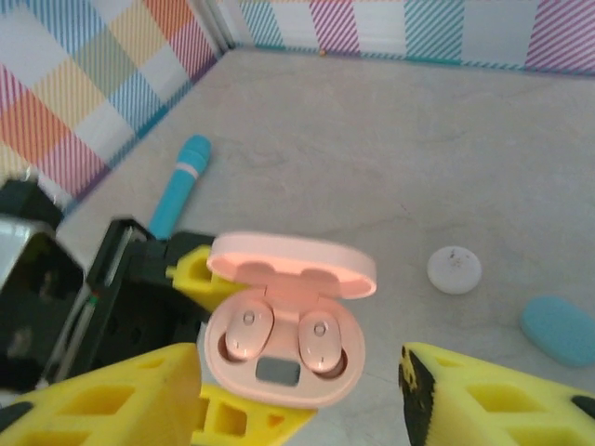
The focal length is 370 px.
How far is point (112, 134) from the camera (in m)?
0.708
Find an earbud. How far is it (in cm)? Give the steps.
Pixel: (319, 334)
Edges: (317, 311), (323, 372)
Size in the image = √((323 - 317)² + (372 - 311)²) = 61 px
True size ≈ 2.1 cm
Distance from the camera = focal length · true size / size in the image = 370 · 2.1 / 61 = 12.7 cm
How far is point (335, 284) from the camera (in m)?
0.132
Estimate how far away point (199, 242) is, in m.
0.157
